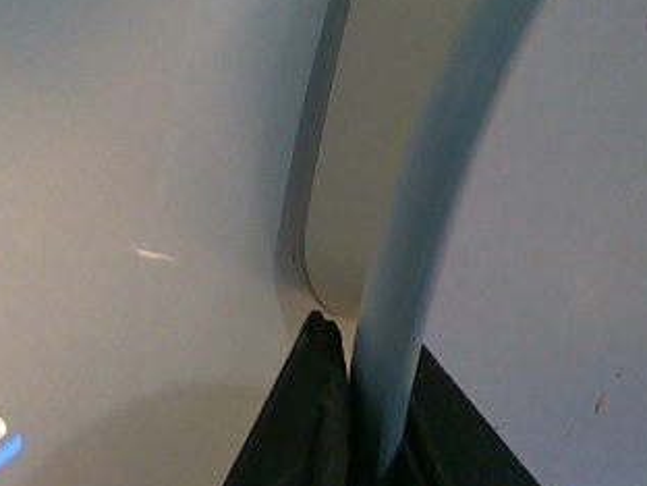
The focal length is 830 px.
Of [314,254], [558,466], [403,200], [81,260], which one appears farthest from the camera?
[314,254]

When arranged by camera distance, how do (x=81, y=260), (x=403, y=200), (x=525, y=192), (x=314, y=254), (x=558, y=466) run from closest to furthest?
(x=403, y=200)
(x=525, y=192)
(x=558, y=466)
(x=81, y=260)
(x=314, y=254)

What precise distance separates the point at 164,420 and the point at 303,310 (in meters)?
0.093

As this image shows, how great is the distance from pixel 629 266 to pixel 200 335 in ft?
0.939

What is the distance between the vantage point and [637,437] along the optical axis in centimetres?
15.9

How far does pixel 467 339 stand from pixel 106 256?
27.3cm

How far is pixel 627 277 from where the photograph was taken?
143mm

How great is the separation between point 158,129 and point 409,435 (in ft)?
1.046

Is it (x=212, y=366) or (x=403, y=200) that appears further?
(x=212, y=366)

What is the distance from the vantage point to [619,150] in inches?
5.24

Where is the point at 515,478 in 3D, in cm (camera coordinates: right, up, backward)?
(1.7, -2.1, -7.7)

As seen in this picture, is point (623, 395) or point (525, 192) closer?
point (525, 192)

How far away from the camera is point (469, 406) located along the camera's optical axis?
0.084 m

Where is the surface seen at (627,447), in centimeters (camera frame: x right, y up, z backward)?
(5.5, -3.7, -15.8)

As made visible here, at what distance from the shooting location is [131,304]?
0.380m

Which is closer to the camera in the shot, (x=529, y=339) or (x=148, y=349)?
(x=529, y=339)

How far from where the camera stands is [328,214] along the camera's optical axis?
15.90 inches

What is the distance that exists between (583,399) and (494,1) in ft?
0.282

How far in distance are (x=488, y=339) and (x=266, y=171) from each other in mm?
301

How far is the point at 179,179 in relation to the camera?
38.9 centimetres

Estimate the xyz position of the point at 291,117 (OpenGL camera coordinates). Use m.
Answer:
(-0.017, 0.065, -0.424)

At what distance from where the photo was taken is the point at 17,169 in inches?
13.44

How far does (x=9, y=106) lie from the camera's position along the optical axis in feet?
1.103
